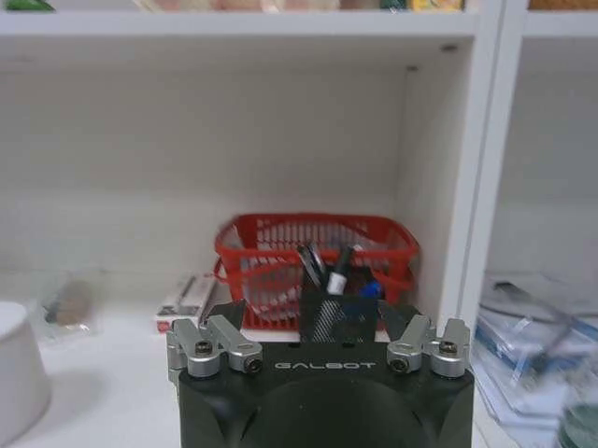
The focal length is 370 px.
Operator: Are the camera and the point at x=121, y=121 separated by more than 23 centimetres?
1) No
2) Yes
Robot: 2
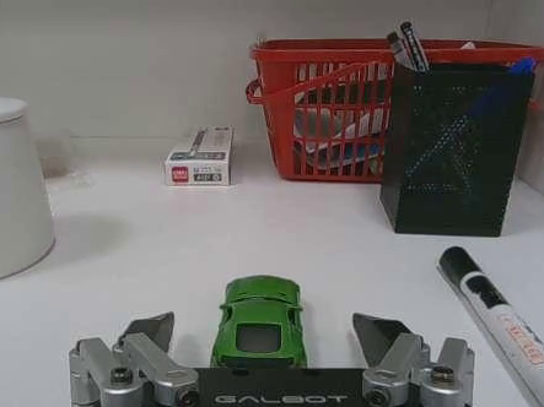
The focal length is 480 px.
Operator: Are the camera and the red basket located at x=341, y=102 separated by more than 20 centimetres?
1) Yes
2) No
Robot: 1
